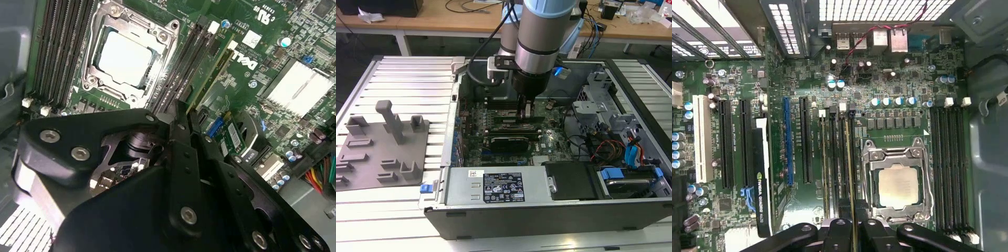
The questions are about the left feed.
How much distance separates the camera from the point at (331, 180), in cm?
About 19.9 centimeters.

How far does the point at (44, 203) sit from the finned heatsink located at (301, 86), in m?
About 0.211 meters.

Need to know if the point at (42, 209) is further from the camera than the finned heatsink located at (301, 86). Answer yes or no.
No.

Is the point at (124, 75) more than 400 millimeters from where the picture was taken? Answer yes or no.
No.

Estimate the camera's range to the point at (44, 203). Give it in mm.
About 66 millimeters.

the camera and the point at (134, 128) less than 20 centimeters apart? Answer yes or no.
Yes.

